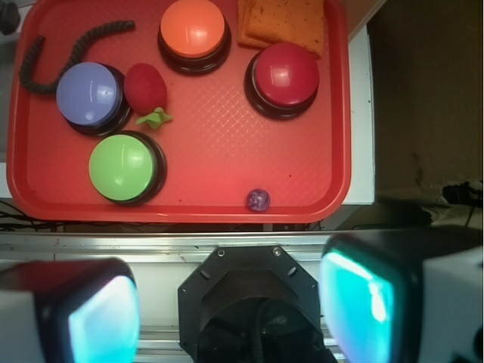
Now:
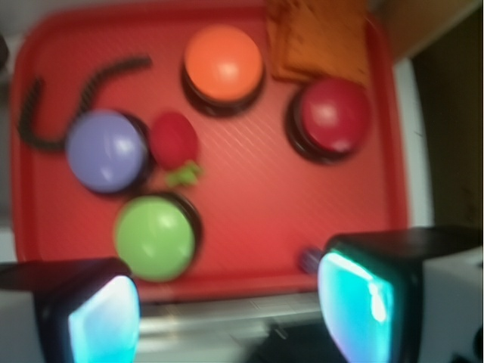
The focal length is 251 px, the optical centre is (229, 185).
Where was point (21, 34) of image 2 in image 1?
[29, 0]
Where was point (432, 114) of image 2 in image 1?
[384, 85]
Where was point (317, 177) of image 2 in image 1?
[270, 132]
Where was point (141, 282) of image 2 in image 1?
[111, 210]
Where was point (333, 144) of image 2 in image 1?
[284, 102]
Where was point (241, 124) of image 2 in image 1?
[207, 81]
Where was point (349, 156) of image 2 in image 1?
[300, 115]
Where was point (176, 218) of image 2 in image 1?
[142, 153]
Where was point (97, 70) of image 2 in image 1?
[89, 31]
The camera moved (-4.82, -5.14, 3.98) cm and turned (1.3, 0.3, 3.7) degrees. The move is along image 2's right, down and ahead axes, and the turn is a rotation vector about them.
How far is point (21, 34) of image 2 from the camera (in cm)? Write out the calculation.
Same point in image 1: (29, 0)
Lens distortion: too large to triangulate
Estimated depth ≈ 26.5 cm
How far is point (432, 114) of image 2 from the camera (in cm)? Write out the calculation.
Same point in image 1: (384, 85)
Lens distortion: too large to triangulate
Estimated depth ≈ 27.4 cm
